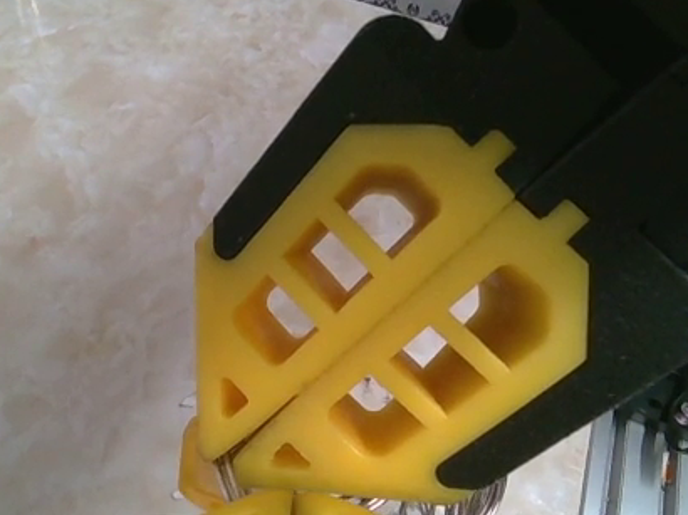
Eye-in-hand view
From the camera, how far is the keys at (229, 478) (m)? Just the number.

0.102

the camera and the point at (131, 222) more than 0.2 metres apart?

Yes.

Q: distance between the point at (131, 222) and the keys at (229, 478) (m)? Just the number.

0.359

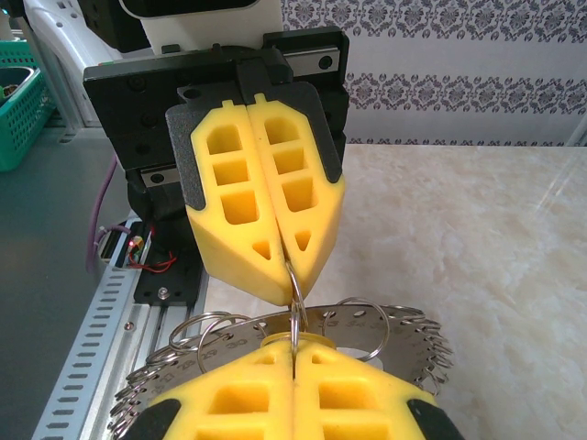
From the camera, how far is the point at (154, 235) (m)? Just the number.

0.433

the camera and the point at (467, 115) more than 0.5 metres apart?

Yes.

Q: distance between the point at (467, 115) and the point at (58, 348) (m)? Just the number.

0.767

